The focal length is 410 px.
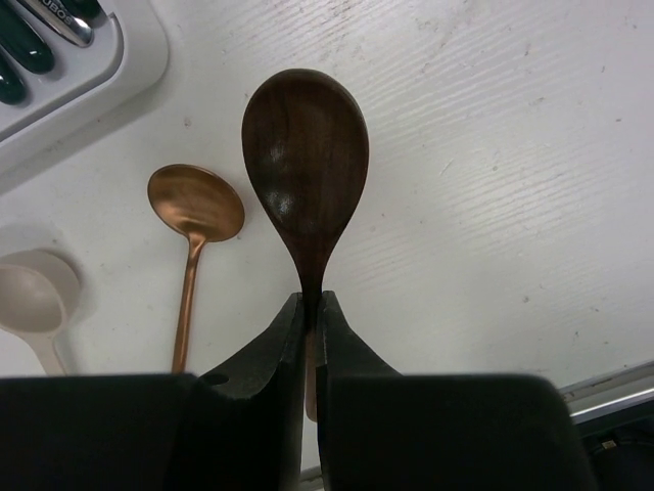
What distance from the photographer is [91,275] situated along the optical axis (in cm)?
23.1

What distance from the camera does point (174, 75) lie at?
7.50 inches

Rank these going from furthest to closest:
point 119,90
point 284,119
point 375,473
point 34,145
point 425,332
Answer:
point 425,332 > point 34,145 > point 119,90 > point 284,119 > point 375,473

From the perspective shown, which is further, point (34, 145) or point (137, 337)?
point (137, 337)

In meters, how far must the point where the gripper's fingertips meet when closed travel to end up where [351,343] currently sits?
0.056

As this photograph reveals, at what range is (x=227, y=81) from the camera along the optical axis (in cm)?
19.2

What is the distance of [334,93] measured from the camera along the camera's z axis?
0.364 feet

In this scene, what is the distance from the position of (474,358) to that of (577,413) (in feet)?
0.293

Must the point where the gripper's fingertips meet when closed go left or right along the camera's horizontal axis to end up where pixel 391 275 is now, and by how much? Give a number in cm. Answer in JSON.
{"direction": "right", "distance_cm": 4.1}

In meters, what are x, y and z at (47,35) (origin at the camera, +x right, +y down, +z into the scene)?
(-0.125, -0.095, 0.178)

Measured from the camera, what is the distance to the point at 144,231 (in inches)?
8.68

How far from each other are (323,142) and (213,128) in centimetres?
10.5

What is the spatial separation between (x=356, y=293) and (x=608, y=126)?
0.155 m

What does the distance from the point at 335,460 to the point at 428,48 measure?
195mm

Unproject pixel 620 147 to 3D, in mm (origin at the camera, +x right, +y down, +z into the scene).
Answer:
(148, -51, 202)

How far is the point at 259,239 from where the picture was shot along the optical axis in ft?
0.729

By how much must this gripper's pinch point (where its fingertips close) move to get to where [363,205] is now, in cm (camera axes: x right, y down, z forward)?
(2.3, -4.2, 6.5)

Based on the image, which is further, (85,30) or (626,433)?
(626,433)

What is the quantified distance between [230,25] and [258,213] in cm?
9.0

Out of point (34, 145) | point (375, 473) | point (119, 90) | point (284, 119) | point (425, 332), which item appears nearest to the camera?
point (375, 473)

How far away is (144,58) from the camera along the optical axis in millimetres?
166

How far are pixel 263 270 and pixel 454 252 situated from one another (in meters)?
0.107

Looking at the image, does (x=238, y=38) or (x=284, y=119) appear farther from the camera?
(x=238, y=38)

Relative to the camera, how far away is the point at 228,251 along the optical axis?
22.5 cm

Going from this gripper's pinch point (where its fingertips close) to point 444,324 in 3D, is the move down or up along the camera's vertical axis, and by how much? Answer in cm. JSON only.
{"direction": "down", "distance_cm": 2.6}

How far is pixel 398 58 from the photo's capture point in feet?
0.615

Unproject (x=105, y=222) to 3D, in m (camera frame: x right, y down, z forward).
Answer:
(-0.122, -0.014, 0.219)
